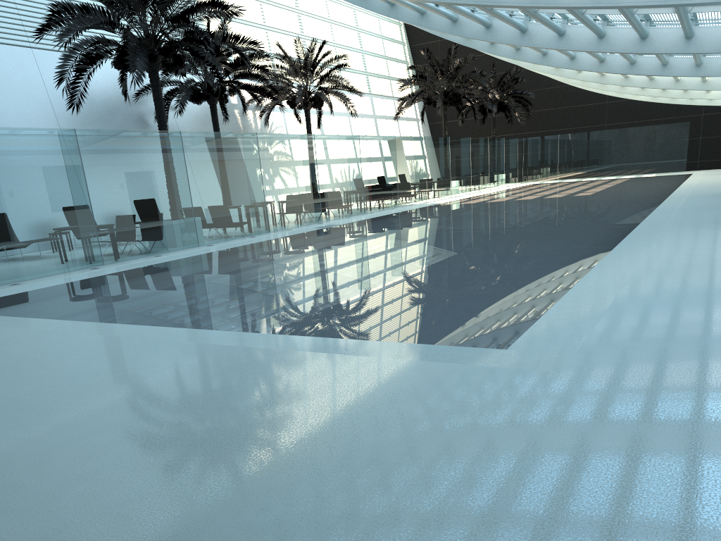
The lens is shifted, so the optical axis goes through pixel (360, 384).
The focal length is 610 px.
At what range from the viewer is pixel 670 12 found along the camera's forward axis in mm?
11651

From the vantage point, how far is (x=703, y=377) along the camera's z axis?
153 inches

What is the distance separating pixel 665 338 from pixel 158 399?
3.84m

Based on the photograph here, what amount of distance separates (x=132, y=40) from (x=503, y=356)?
12723mm

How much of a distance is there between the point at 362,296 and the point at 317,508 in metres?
5.15

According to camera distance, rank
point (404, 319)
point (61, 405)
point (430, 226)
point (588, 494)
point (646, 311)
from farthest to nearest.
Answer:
point (430, 226) → point (404, 319) → point (646, 311) → point (61, 405) → point (588, 494)

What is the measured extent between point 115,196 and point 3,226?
2.57m

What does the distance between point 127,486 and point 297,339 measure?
2.89 m

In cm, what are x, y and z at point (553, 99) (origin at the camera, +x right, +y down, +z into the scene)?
(1196, -1764, 3799)

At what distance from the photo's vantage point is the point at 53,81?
1877 cm

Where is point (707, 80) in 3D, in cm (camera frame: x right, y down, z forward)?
(1347, -1179, 2380)

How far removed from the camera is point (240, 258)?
40.6 feet

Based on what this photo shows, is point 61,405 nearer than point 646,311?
Yes

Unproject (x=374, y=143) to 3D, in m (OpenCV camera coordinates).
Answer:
(0.50, -8.70, 22.14)

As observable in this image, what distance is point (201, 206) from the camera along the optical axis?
15.0 metres

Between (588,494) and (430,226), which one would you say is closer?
(588,494)

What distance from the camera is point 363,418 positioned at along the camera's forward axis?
3.70 metres

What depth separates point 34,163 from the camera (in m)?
11.3

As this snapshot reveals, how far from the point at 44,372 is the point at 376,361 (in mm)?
2874

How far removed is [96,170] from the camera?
1244 centimetres

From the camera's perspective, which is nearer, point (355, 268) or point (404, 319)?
point (404, 319)

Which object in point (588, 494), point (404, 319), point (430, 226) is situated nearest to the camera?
point (588, 494)

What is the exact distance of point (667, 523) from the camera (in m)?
2.42
